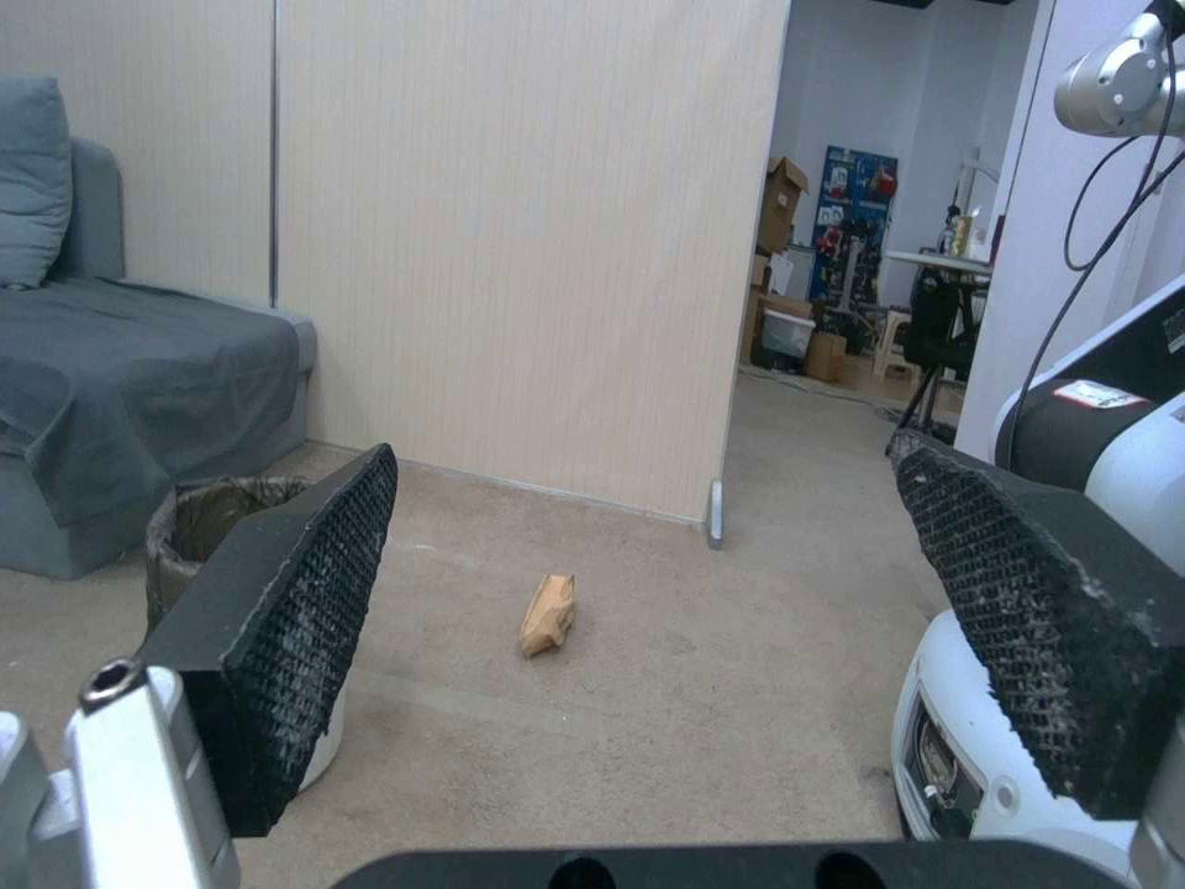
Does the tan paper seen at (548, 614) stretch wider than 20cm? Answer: No.
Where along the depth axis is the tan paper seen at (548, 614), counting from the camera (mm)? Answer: Looks like 1111mm.
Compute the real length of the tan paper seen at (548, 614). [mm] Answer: 164mm or so.
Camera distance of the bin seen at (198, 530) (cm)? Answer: The bin seen at (198, 530) sits about 78.3cm away.
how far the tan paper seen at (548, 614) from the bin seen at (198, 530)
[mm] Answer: That's roughly 564mm.
